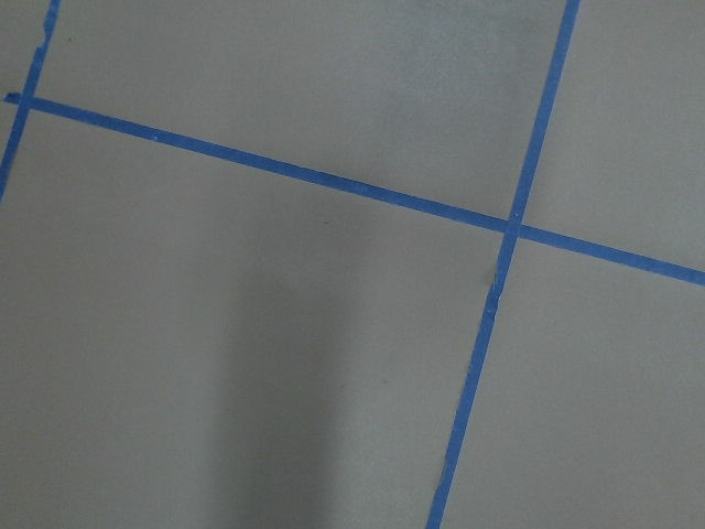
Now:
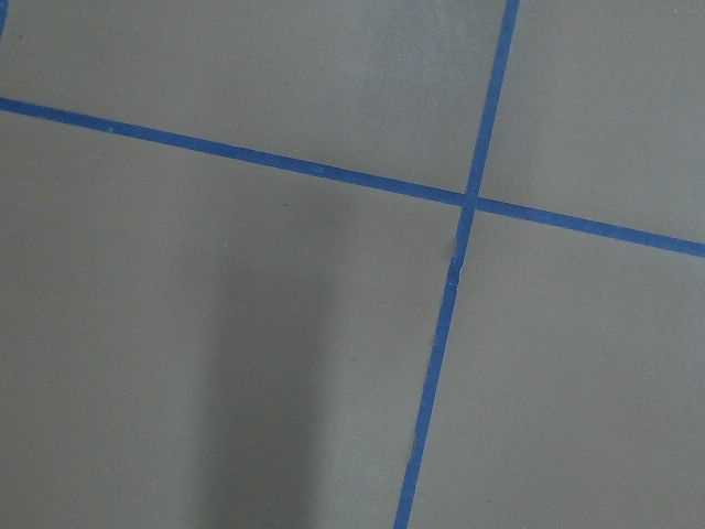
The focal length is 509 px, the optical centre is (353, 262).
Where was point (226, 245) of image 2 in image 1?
[264, 259]
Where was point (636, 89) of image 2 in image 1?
[687, 123]
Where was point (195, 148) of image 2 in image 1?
[238, 160]
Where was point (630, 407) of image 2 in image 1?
[665, 445]
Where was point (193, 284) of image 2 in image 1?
[229, 297]
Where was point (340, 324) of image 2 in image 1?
[375, 345]
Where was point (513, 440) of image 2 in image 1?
[545, 472]
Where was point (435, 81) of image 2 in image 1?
[483, 104]
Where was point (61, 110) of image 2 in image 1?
[106, 116]
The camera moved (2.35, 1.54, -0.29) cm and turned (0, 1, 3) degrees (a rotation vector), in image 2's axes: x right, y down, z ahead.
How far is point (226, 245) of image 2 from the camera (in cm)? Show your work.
Same point in image 1: (264, 259)
Lens distortion: small
Without the rotation = (264, 259) rotated by (0, -1, -3) degrees = (255, 264)
Shift in x = 255 - 226 = 29 px
Pixels from centre = 255 - 353 = -98 px
Depth = (focal length × move right - pixels from centre × move ahead) / shift = (509 × 2.35 - (-98) × (-0.29)) / 29 = (1196.15 - 28.42) / 29 = 1167.73 / 29 = 40.3 cm
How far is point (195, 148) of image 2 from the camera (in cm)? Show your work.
Same point in image 1: (238, 160)
Lens distortion: small
Without the rotation = (238, 160) rotated by (0, -1, -3) degrees = (223, 166)
Shift in x = 223 - 195 = 28 px
Pixels from centre = 223 - 353 = -130 px
Depth = (focal length × move right - pixels from centre × move ahead) / shift = (509 × 2.35 - (-130) × (-0.29)) / 28 = (1196.15 - 37.7) / 28 = 1158.45 / 28 = 41.4 cm
